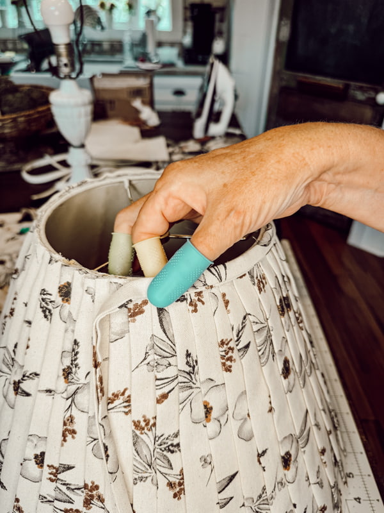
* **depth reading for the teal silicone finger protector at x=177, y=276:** 36 cm
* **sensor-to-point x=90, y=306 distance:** 38 cm
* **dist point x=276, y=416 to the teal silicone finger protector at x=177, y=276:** 14 cm
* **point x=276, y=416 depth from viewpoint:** 41 cm
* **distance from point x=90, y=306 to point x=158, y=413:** 9 cm
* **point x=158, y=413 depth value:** 37 cm
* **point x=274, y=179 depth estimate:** 36 cm
